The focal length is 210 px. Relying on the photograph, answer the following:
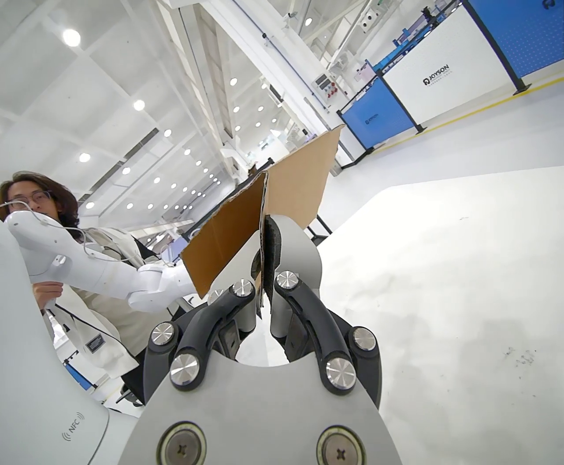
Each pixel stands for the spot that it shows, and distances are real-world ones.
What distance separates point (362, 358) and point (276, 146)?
5.618m

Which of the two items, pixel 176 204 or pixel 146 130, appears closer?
pixel 146 130

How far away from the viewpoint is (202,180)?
5.578m

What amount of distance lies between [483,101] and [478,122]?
515 mm

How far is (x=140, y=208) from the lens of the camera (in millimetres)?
5123

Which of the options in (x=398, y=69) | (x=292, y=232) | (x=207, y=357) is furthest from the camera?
(x=398, y=69)

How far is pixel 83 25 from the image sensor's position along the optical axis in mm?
1962

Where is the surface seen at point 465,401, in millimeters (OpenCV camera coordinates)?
(183, 163, 179)

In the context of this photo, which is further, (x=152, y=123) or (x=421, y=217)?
(x=152, y=123)

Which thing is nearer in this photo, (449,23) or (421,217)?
(421,217)

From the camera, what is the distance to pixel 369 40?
3.723 m

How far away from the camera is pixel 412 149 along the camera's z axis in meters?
2.873

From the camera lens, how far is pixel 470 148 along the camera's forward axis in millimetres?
1800

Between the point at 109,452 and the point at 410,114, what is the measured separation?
3941 mm

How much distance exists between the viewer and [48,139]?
2.552m

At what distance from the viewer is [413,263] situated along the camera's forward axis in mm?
368

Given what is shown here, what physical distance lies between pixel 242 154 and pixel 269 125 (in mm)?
1050

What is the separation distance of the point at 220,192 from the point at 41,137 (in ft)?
11.501

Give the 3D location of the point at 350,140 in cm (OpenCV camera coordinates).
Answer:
(150.1, -166.3, 398.6)

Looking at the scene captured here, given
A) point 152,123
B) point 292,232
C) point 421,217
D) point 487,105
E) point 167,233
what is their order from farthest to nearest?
point 167,233, point 152,123, point 487,105, point 421,217, point 292,232

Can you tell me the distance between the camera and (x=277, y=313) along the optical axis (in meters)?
0.088

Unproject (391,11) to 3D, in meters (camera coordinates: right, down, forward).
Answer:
(2.053, -3.695, 3.259)

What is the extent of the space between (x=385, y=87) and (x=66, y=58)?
395.3 centimetres
